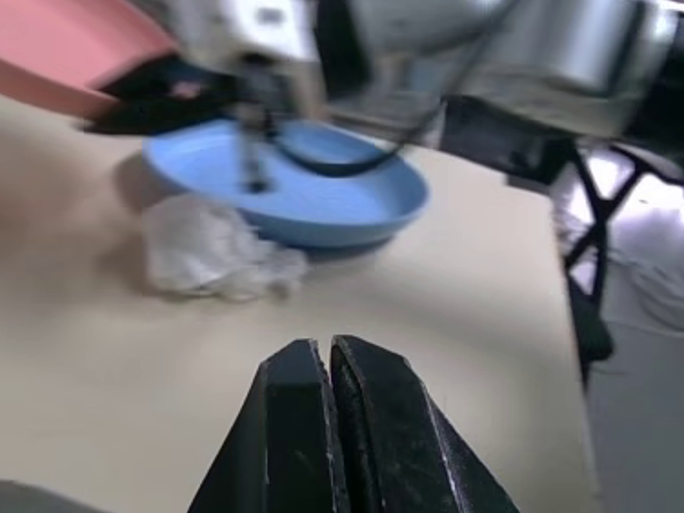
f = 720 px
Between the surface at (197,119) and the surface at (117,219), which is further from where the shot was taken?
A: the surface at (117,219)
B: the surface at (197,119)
A
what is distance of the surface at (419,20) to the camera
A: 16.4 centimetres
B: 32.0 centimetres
B
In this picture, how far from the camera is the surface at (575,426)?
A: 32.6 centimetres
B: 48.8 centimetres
A
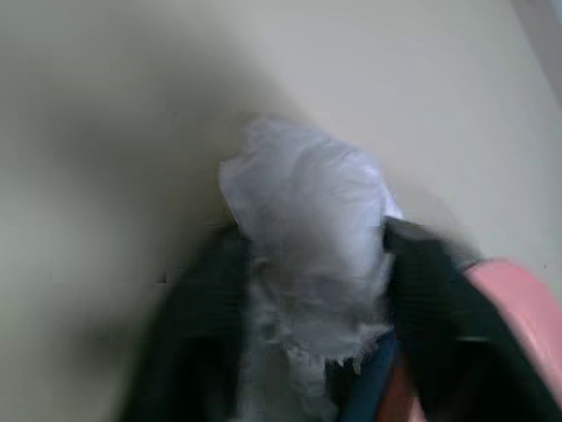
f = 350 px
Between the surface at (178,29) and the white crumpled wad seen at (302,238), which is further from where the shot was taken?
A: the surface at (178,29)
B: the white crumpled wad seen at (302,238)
A
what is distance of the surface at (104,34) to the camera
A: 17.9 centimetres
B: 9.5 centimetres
B
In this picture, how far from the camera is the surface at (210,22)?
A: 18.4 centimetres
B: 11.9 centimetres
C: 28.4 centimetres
B
